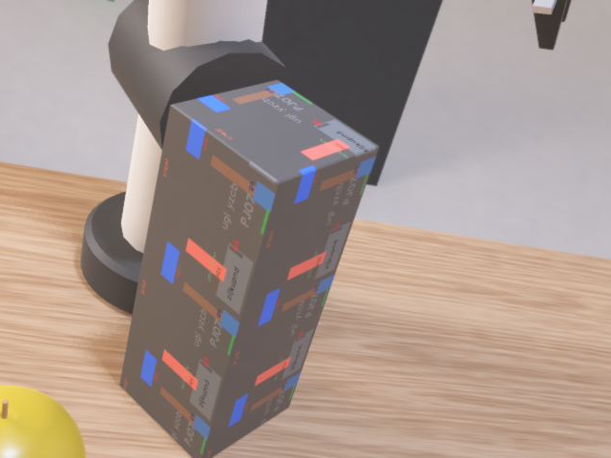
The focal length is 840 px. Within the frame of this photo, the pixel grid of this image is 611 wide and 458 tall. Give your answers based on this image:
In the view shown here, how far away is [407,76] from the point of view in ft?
7.580

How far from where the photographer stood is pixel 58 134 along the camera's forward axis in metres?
2.315

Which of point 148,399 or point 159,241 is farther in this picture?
point 148,399

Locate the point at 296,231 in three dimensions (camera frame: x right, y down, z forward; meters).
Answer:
(-0.004, 0.001, 0.404)

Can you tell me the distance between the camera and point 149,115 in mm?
483

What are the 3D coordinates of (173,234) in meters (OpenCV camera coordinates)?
(-0.067, 0.003, 0.428)

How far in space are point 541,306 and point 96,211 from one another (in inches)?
14.16

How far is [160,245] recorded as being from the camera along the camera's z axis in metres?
0.438

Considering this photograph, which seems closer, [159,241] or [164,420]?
[159,241]

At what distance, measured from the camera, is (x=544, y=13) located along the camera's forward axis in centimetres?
57.8

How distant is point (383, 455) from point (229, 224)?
20.0 cm

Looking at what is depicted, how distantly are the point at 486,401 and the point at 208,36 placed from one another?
0.306 meters

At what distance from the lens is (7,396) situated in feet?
1.288

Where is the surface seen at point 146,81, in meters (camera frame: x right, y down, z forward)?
(-0.090, -0.084, 0.482)

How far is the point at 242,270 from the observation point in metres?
0.401

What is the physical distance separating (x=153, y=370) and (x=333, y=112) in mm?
1929

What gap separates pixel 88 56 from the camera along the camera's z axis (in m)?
2.726

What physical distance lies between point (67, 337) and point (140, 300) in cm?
9.1

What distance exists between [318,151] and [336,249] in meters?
0.070

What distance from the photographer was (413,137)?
2.849 m
